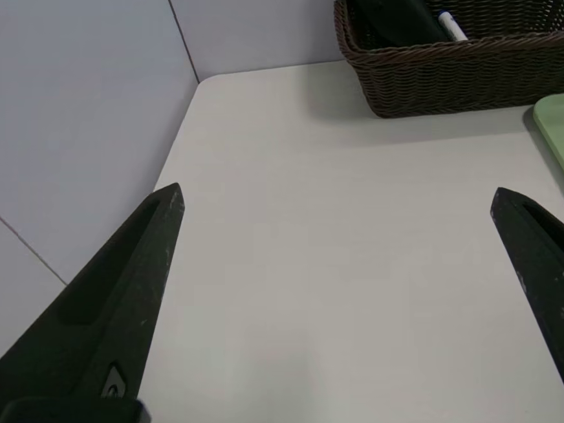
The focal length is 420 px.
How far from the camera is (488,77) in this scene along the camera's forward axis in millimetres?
422

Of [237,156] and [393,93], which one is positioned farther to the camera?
[237,156]

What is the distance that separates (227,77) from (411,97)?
0.979ft

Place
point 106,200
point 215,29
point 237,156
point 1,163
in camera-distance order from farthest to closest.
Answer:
point 215,29 → point 237,156 → point 106,200 → point 1,163

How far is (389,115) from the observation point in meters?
0.483

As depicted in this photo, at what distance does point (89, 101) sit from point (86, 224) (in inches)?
4.58

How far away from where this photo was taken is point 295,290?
0.350 metres

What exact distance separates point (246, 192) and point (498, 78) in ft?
0.959

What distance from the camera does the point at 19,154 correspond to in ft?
1.050

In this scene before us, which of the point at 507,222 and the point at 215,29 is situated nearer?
the point at 507,222

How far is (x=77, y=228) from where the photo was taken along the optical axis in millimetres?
378

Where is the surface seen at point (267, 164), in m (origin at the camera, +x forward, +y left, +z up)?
(0.473, 0.016, 0.053)

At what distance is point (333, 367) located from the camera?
0.979 feet

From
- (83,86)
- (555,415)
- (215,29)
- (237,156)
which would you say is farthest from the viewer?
(215,29)

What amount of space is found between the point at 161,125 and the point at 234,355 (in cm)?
33.2

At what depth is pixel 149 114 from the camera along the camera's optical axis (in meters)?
0.513

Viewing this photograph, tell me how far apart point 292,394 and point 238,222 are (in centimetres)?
17.9

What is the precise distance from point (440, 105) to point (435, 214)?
156mm

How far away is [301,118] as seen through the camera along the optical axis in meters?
0.524

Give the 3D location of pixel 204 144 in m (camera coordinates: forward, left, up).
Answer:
(0.526, 0.096, 0.083)

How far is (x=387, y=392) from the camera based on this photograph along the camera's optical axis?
27.8 cm

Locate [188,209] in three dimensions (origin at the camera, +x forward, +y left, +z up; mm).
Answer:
(448, 98, 2)

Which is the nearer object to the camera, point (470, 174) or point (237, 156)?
point (470, 174)
